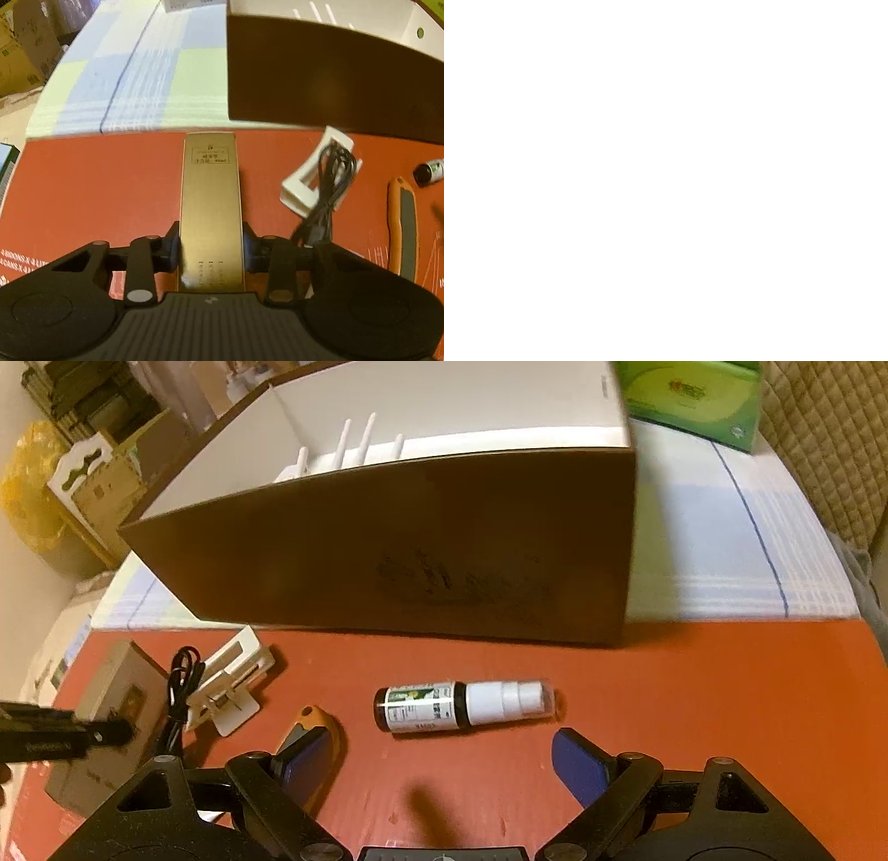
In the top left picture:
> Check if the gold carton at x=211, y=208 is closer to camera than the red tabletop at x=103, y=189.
Yes
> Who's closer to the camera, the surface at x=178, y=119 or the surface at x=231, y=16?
The surface at x=231, y=16
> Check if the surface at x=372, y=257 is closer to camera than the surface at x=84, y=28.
Yes
